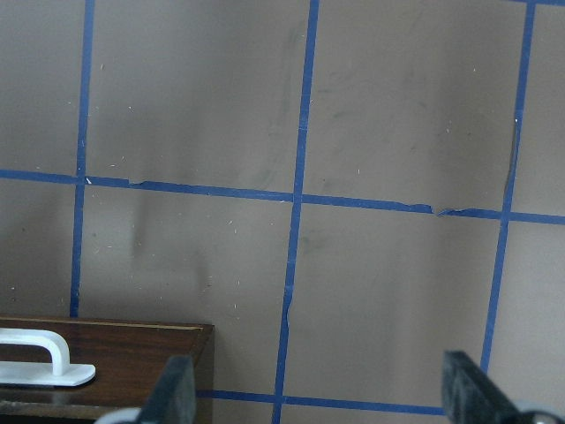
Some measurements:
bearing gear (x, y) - can't see any bearing gear
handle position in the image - <35, 336>
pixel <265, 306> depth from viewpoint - 47.4 centimetres
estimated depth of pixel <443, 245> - 46.8 centimetres
